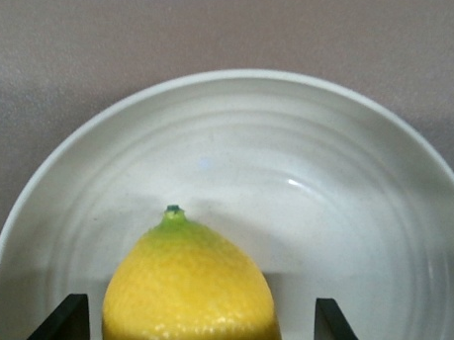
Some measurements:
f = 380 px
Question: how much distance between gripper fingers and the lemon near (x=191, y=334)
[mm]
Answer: About 50 mm straight-line.

